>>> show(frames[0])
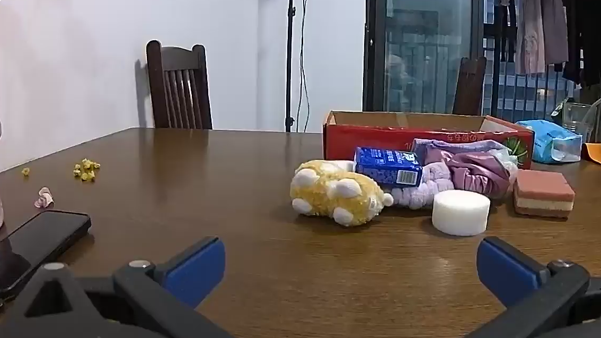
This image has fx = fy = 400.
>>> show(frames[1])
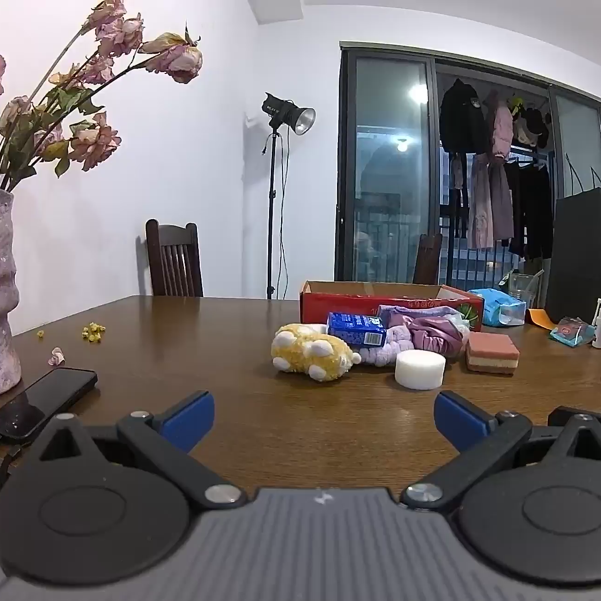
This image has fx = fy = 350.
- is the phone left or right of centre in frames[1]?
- Left.
